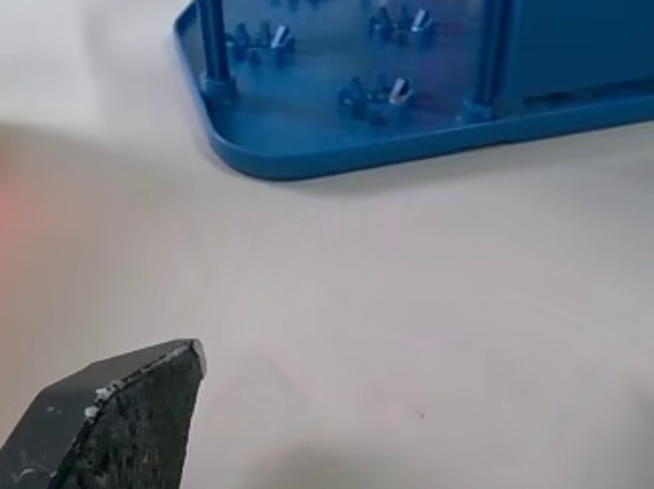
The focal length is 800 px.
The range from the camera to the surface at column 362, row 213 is 5.9 inches.
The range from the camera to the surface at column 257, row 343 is 4.8 inches.
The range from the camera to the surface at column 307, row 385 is 4.6 inches.
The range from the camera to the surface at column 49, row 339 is 4.9 inches.
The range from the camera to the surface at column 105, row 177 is 6.3 inches.
